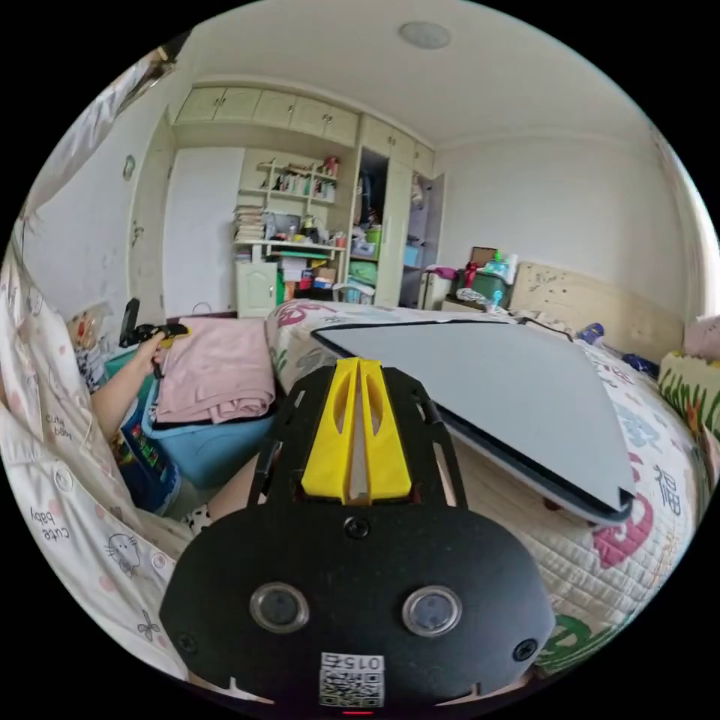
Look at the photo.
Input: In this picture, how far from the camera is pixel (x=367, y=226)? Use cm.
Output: I'd estimate 267.7 cm.
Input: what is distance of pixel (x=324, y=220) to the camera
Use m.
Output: It's 2.724 m away.
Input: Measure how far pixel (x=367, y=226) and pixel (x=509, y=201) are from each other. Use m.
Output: About 2.066 m apart.
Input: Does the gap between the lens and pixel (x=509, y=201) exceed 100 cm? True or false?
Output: True.
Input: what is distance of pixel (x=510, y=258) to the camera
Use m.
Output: Roughly 2.114 m.
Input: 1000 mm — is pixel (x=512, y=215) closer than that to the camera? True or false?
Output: False.
